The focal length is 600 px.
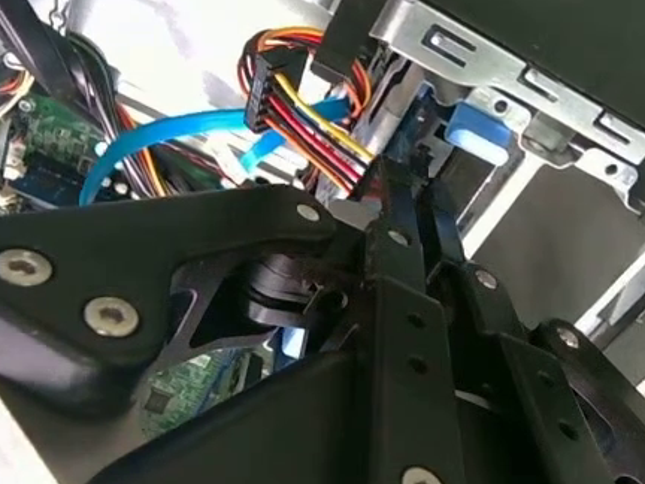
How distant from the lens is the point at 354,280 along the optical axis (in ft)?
0.359

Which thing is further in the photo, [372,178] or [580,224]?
[580,224]

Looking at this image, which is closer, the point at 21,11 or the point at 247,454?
the point at 247,454

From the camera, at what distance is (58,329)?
0.222 feet

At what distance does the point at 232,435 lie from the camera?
0.226 feet

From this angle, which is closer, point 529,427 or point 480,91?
point 529,427

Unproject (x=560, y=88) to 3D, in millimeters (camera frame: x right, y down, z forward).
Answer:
(55, -35, 132)

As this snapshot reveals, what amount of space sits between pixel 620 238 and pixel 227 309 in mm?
130

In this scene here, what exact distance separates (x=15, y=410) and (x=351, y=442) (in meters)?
0.038

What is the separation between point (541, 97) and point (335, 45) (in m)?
0.049

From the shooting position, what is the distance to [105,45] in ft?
1.032

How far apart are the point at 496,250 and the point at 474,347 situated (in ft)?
0.656

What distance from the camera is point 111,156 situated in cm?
17.6

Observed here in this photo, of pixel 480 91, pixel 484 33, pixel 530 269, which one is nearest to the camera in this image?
pixel 484 33

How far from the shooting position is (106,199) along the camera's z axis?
1.074 ft

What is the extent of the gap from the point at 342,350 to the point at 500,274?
207mm

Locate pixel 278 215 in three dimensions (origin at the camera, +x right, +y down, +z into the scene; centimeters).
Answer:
(-0.8, -0.5, 10.5)

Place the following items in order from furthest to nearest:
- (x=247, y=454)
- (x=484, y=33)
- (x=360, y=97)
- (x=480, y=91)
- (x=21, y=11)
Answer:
(x=360, y=97) → (x=21, y=11) → (x=480, y=91) → (x=484, y=33) → (x=247, y=454)

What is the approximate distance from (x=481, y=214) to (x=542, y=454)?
0.102 meters

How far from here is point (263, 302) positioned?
0.109 metres

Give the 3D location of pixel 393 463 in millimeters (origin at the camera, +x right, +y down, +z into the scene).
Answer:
(8, 24, 64)

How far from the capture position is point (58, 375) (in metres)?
0.068

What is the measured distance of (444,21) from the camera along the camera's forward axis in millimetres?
126
